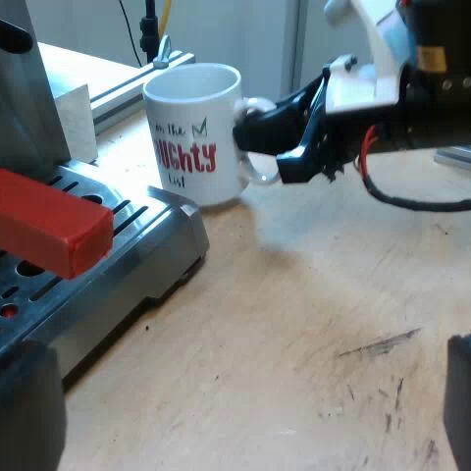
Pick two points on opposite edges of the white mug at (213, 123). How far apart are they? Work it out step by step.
True size ~ 12.4 cm
Edge pixels: (201, 63), (229, 199)
Apparent size = sqrt((229 - 201)**2 + (199 - 63)**2) = 139 px
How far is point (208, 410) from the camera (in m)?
0.357
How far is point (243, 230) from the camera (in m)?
0.506
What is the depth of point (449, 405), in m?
0.117
